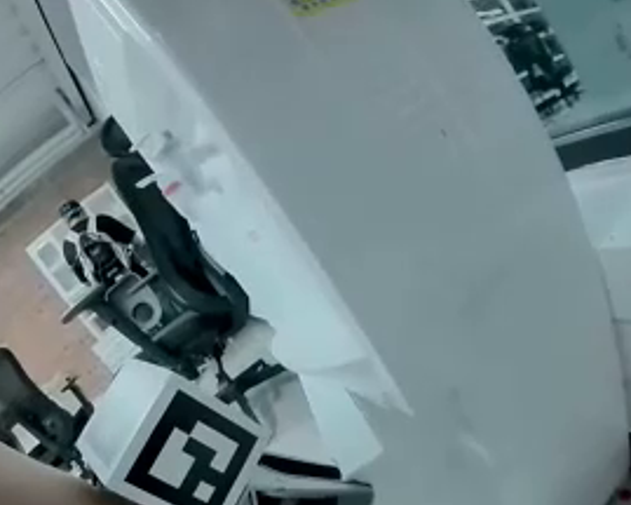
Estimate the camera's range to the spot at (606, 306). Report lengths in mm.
345 millimetres from the camera.
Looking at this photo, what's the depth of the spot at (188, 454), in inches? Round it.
Depth: 6 inches.
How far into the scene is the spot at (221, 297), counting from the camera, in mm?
1230 millimetres or so.
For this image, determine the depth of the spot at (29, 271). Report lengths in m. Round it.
Its depth is about 2.95 metres.
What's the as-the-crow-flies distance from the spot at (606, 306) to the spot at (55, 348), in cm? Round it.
Around 400 centimetres.
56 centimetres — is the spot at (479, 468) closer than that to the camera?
yes
